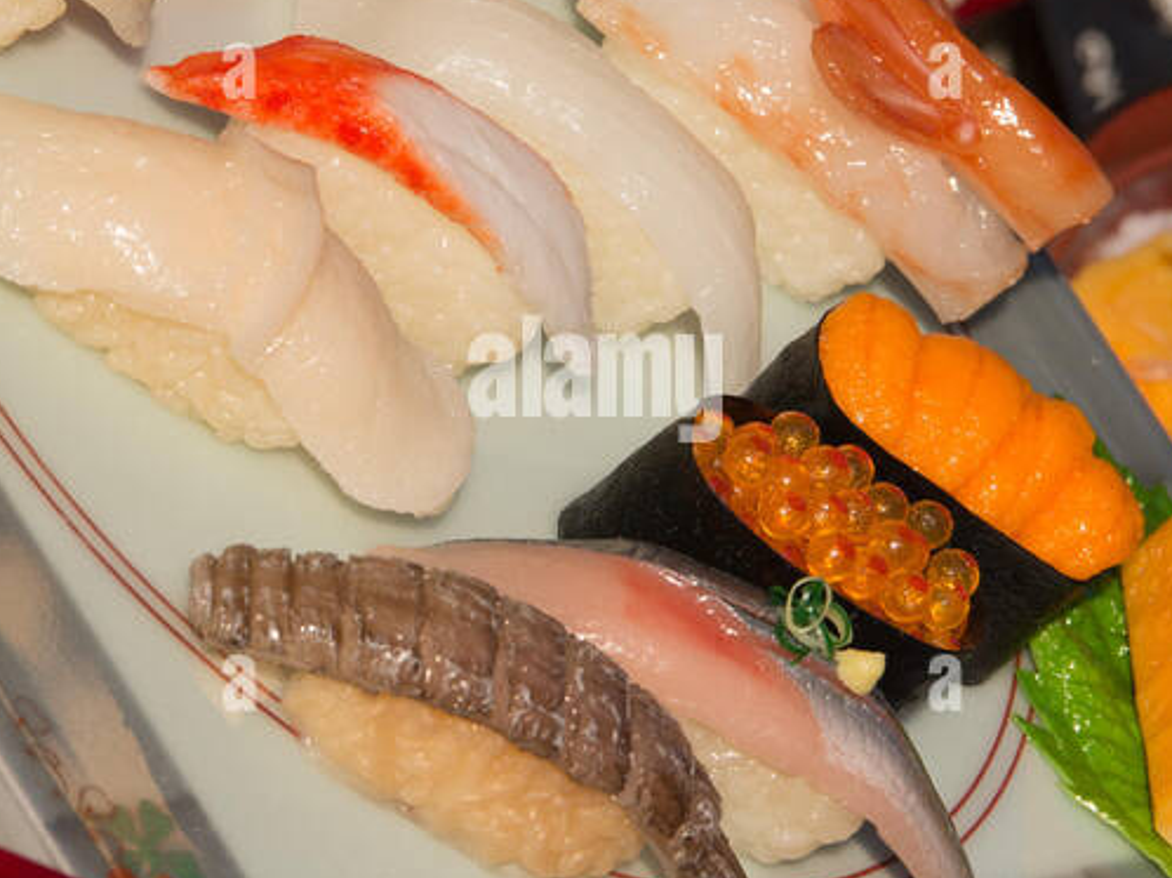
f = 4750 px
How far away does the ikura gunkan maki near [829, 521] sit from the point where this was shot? about 62.1 cm
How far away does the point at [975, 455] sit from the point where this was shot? about 62.7 cm
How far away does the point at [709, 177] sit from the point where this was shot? about 64.7 cm
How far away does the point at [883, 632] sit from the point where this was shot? about 62.9 cm
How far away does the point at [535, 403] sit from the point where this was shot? about 63.5 cm
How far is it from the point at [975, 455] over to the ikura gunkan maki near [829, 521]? about 2.2 cm
